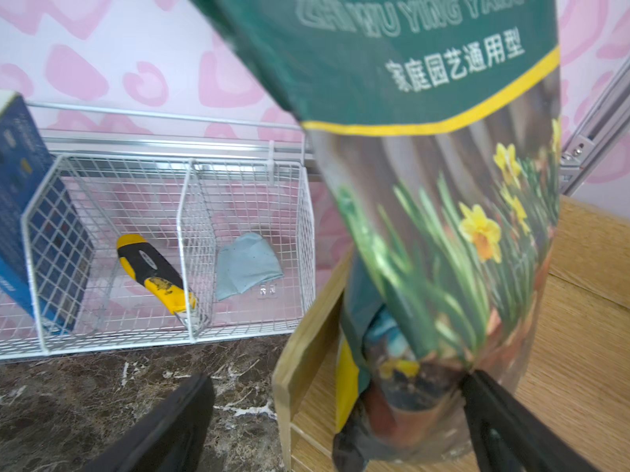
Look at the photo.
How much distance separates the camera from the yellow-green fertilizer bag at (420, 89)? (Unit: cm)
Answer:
9.0 cm
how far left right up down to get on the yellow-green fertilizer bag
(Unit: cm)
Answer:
right 2.8 cm / up 9.0 cm
